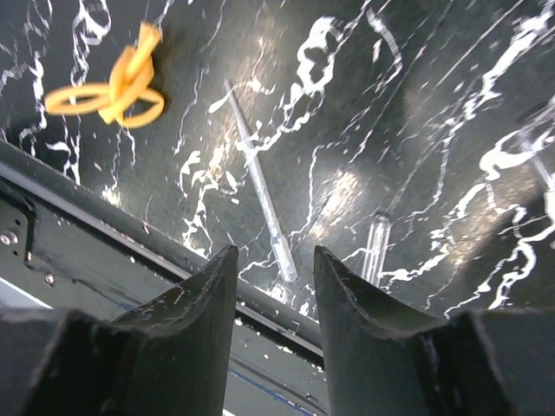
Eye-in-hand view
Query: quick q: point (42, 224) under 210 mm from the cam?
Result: no
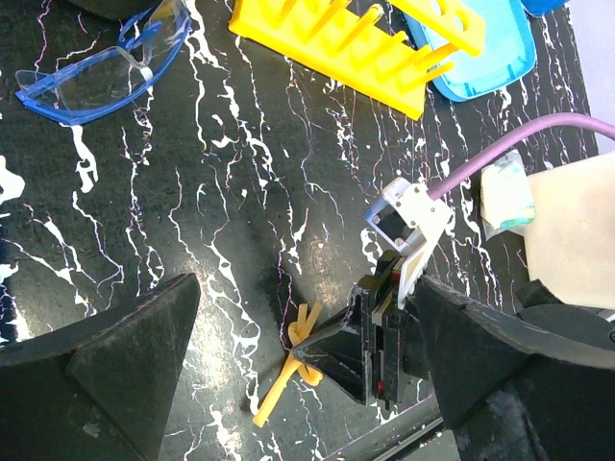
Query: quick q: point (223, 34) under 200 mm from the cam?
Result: no
